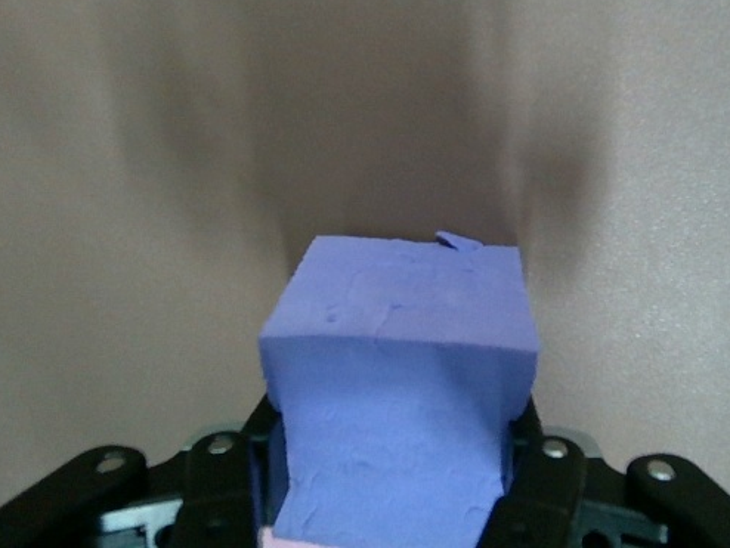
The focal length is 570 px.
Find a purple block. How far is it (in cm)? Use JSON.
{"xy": [399, 347], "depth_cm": 12.0}
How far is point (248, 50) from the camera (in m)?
0.17
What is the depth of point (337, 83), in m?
0.17
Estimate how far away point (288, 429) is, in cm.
12.6
